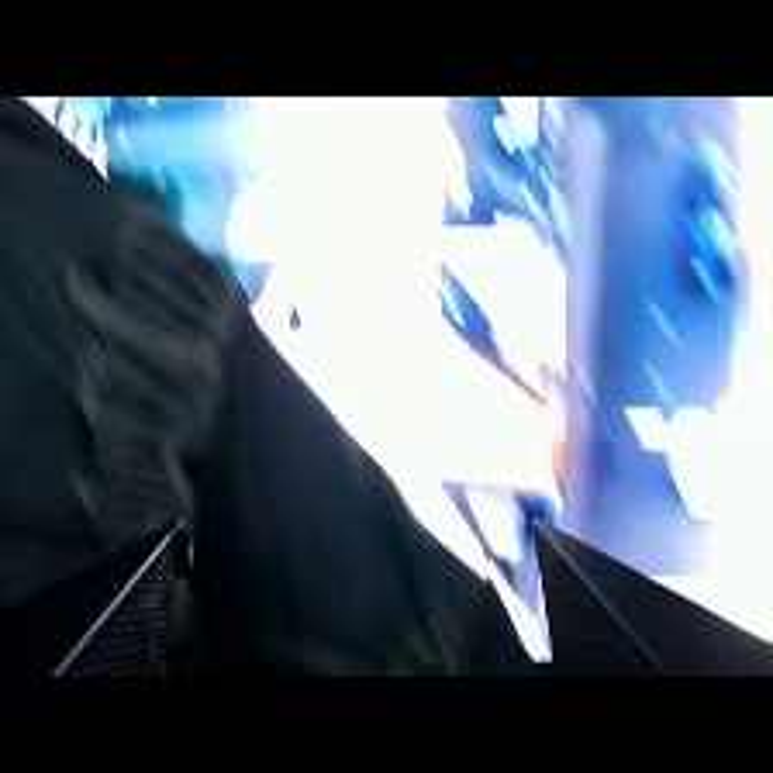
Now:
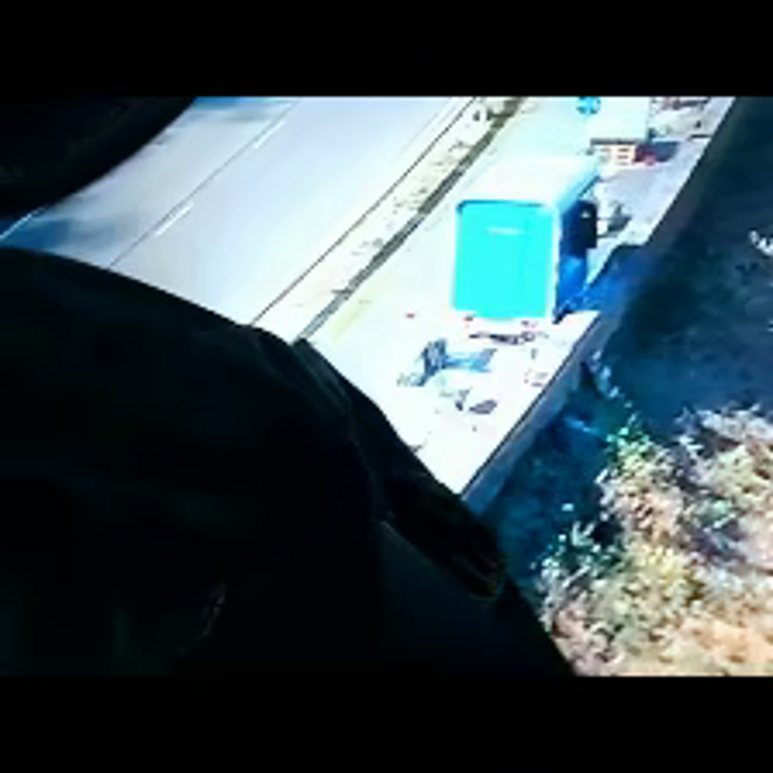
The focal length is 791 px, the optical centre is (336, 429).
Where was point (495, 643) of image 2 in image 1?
on the gripper
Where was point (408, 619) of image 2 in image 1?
on the gripper
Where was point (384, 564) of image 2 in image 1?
on the gripper
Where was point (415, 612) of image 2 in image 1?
on the gripper
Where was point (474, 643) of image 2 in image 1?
on the gripper
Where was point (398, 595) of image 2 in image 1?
on the gripper
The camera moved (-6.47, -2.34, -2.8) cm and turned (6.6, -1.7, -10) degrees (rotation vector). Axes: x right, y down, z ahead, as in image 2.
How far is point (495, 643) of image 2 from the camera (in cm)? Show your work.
Same point in image 1: it moves with the camera, so can't triangulate
Depth by eye ≈ 10.7 cm
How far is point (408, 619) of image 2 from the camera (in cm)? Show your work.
Same point in image 1: it moves with the camera, so can't triangulate
Depth by eye ≈ 11.3 cm
